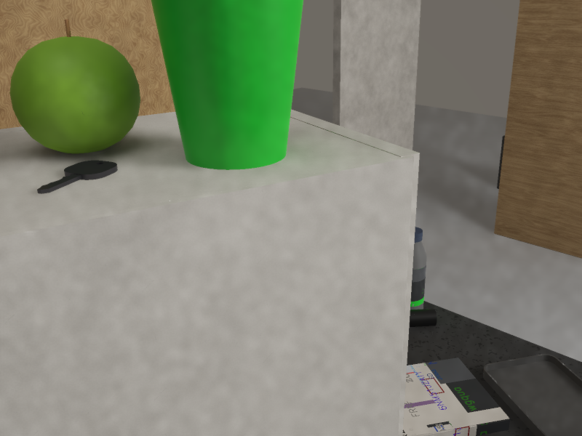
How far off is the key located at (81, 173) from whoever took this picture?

The depth is 34.4 centimetres.

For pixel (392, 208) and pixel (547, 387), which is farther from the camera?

Pixel (547, 387), it's more distant.

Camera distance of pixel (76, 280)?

Close to 29.4 centimetres.

